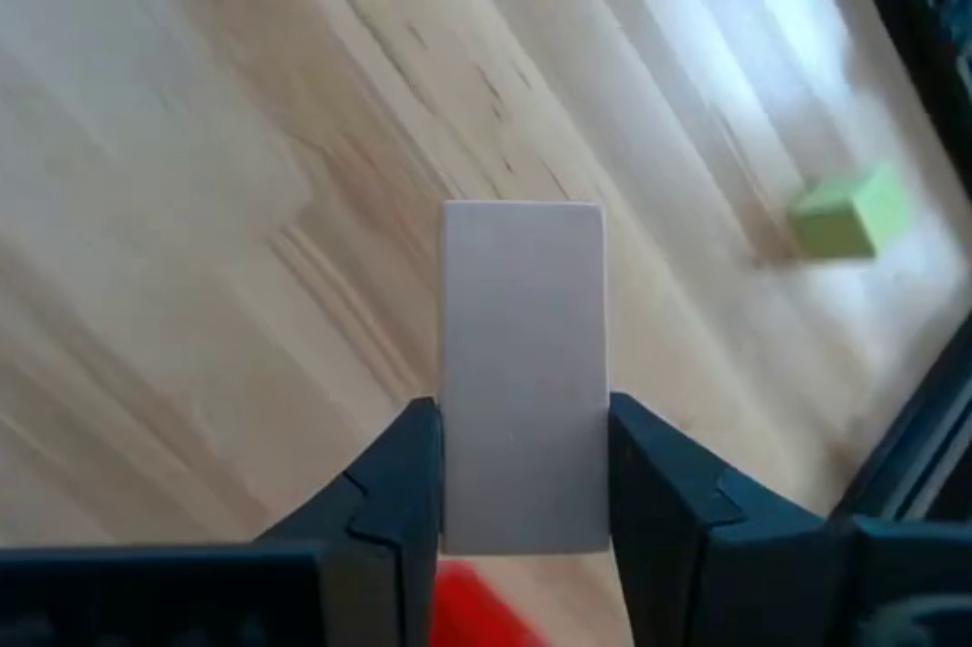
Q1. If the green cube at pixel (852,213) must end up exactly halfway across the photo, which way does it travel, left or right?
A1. Left.

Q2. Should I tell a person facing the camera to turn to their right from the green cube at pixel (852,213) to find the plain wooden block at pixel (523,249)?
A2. Yes.

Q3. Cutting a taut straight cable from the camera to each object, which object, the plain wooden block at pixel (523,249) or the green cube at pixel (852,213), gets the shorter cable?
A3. The plain wooden block.

